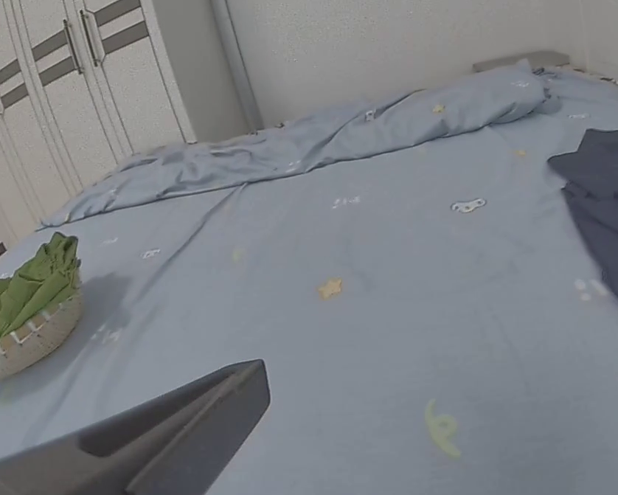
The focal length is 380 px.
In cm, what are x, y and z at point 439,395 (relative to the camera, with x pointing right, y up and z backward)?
(9.9, -12.3, -29.6)

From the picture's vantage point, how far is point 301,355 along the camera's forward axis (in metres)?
0.40

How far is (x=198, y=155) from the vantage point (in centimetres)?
112.3

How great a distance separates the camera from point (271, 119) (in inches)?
78.59

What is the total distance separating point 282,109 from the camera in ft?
6.43

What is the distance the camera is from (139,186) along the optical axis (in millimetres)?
1134

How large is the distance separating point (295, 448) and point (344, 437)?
1.62 inches

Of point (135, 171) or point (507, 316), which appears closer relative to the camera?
point (507, 316)

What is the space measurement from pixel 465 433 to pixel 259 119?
1.96 metres

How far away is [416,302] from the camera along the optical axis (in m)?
0.40

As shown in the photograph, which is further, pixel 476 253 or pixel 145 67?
pixel 145 67

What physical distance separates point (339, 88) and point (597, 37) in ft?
4.10

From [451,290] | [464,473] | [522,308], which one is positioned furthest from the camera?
[451,290]

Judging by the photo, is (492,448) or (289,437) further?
(289,437)

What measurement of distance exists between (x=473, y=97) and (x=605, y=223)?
0.56m

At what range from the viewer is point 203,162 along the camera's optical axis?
1076mm

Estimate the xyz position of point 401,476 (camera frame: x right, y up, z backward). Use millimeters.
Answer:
(55, -164, -252)

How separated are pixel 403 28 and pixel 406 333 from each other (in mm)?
1677

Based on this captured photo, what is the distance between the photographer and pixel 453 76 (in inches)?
64.35

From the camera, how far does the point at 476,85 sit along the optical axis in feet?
2.77

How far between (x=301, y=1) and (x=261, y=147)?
3.624 ft

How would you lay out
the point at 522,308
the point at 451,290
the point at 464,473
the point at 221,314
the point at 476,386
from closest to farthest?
the point at 464,473, the point at 476,386, the point at 522,308, the point at 451,290, the point at 221,314

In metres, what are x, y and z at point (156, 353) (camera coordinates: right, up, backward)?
(-0.190, -0.131, -0.483)
